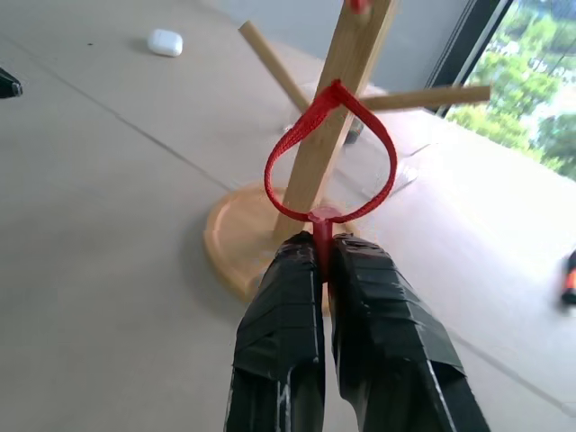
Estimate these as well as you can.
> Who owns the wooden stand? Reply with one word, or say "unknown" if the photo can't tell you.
Unknown
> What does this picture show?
A gripper with black-wrapped fingers holds a looped cord in front of a wooden stand with pegs on a pale surface, with greenery visible through a window.
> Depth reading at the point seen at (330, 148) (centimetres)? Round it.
22 cm
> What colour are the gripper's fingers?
Black
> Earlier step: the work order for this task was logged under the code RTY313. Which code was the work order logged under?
The work order was logged under the code RTY313.
